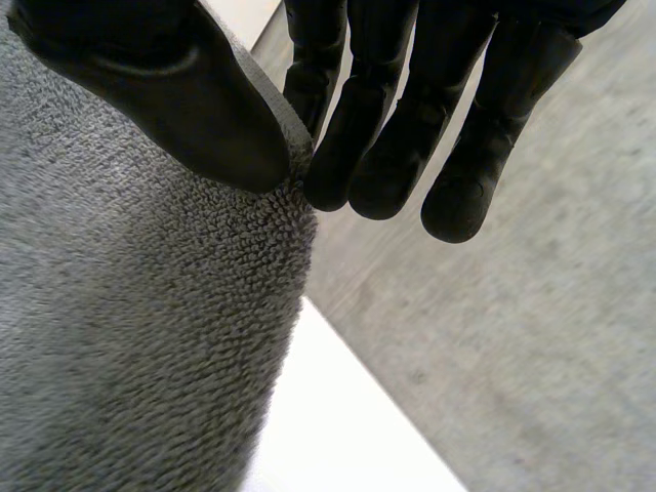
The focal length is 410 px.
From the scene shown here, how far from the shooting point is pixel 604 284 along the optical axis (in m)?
0.606

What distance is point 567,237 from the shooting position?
63.2 cm

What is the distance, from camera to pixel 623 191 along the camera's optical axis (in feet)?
1.953

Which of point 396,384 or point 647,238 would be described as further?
point 396,384

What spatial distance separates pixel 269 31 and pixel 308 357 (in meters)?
0.743

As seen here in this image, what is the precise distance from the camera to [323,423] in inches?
24.36

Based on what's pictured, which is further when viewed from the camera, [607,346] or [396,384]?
[396,384]

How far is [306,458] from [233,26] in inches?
33.91

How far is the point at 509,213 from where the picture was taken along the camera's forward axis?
67.6cm

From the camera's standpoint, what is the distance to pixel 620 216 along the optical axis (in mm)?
597

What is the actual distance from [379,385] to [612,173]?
534mm

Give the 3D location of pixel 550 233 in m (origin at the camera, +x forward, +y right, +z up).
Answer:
(0.644, 0.363, 0.015)

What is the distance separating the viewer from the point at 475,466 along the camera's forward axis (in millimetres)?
696

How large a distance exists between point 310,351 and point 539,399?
389 mm

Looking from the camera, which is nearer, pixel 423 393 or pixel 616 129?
pixel 616 129

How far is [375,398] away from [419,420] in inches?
3.66

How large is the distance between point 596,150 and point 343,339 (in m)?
0.552

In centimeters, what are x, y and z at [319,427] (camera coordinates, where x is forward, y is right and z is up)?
(60.7, -0.8, -28.0)

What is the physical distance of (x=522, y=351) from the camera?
2.172ft

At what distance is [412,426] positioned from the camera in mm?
748

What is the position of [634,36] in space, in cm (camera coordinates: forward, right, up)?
(59.2, 45.9, 30.5)
